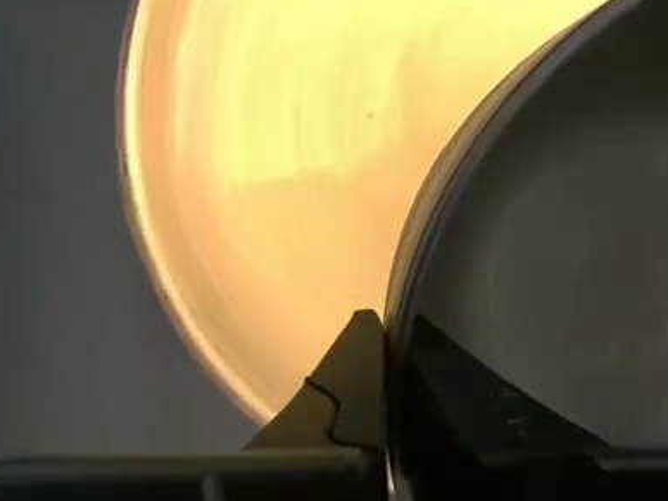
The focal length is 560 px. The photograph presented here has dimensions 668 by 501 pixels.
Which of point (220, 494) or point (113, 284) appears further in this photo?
point (113, 284)

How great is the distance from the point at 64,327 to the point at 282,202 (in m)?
0.090

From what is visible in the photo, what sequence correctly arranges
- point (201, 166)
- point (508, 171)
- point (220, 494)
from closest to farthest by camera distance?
point (220, 494) → point (508, 171) → point (201, 166)

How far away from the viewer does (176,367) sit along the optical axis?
0.664 feet

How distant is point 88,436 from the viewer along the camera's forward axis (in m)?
0.202

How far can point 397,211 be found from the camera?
193mm

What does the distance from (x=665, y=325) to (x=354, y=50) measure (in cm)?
12.6

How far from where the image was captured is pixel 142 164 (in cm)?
17.3

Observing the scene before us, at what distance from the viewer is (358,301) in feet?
0.635

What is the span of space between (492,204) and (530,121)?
2.0 centimetres

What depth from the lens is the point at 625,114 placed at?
12.9 cm

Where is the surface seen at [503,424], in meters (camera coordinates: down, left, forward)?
(0.020, -0.019, 0.063)

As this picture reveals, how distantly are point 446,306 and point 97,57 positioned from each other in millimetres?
147

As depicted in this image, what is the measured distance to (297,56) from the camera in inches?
7.27

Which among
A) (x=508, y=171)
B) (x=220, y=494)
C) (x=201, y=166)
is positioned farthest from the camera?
(x=201, y=166)

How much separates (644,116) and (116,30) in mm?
166

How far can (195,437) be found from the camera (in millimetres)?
205

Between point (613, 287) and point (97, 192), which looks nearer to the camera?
point (613, 287)

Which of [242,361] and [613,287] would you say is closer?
[613,287]

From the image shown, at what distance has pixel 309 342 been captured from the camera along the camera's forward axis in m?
0.191

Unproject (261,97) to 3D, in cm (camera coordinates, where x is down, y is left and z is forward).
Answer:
(-5.0, 2.4, 18.4)

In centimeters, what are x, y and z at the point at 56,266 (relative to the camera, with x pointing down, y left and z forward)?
(0.6, 9.8, 19.7)

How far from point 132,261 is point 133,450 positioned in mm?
69
